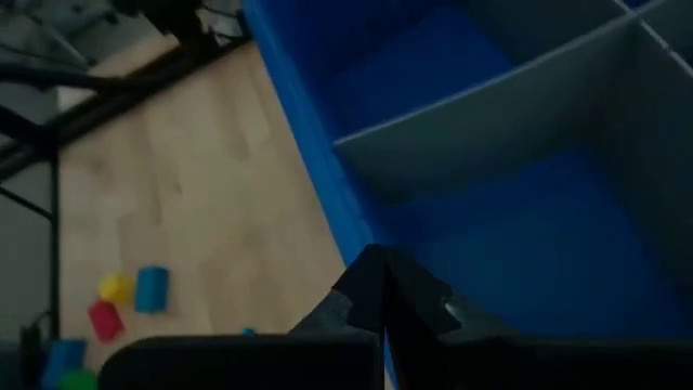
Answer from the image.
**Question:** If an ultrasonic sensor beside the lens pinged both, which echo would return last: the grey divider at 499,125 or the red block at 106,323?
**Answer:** The red block.

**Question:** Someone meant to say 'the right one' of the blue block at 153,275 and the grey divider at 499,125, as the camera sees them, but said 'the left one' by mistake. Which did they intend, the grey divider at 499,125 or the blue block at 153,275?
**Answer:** The grey divider.

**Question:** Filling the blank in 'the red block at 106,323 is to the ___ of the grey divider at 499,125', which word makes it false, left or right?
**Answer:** Right.

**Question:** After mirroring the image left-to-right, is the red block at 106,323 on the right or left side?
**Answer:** Right.

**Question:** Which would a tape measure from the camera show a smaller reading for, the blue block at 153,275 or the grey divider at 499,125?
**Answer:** The grey divider.

